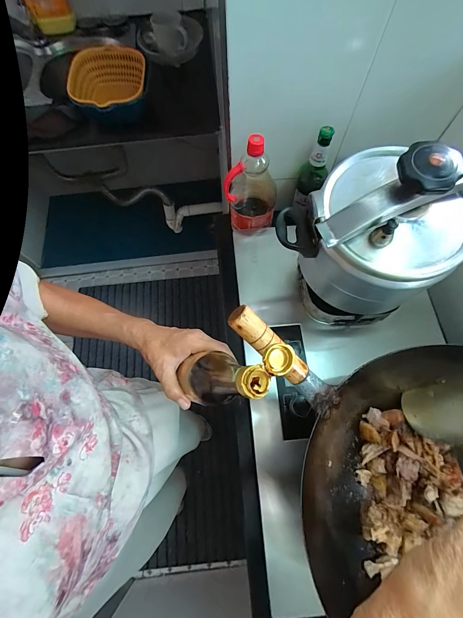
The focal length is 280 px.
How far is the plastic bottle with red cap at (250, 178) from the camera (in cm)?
65.2
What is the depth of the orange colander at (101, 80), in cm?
76.1
